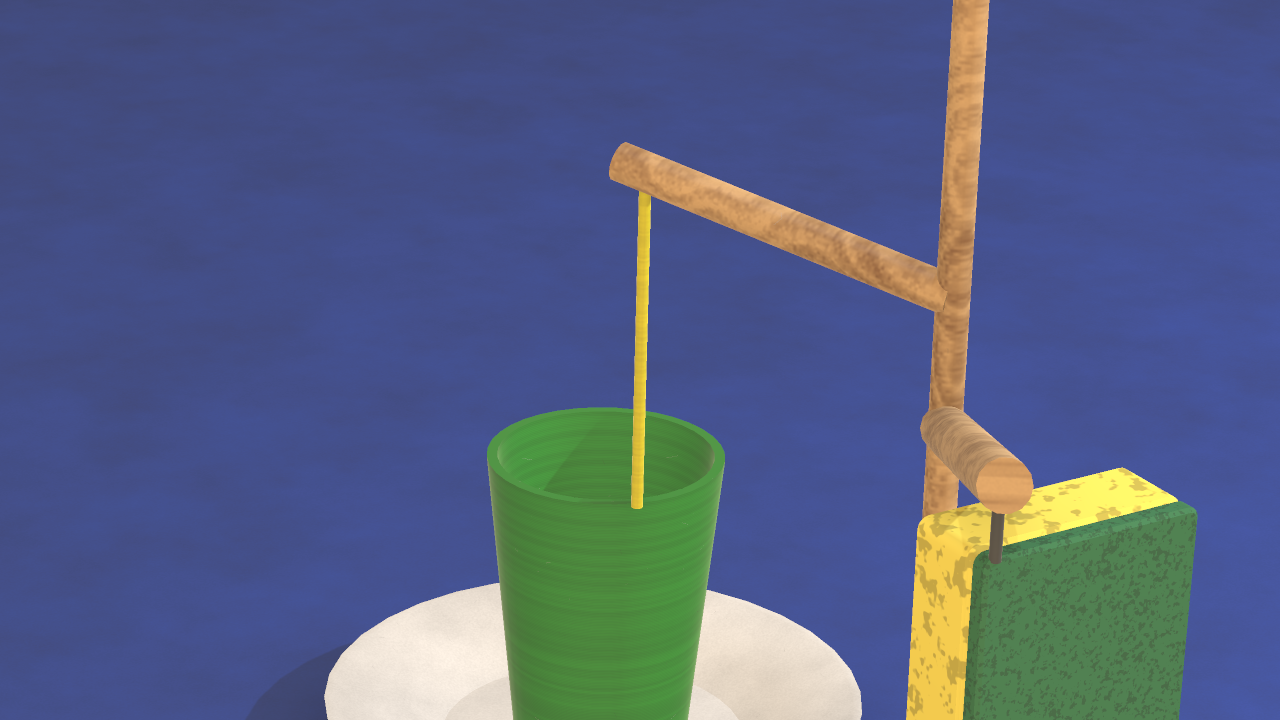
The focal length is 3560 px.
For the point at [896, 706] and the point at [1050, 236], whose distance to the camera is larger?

the point at [1050, 236]

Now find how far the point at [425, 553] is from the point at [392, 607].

5 centimeters

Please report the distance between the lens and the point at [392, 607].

135 centimeters

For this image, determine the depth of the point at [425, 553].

140 centimeters

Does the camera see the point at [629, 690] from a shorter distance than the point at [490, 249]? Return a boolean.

true

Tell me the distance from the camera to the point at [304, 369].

157 centimeters

